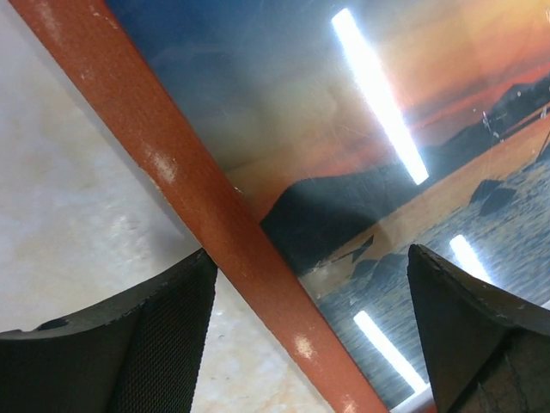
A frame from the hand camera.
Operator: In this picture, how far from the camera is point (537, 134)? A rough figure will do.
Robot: Maybe 16 centimeters.
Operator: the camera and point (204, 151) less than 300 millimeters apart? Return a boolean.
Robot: True
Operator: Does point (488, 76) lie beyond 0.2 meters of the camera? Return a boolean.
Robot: False
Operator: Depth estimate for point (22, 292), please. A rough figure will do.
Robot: Maybe 15 centimeters.
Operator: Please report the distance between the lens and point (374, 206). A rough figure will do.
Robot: Estimated at 16 centimeters.
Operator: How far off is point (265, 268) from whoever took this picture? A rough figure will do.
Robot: It's about 16 centimeters away.
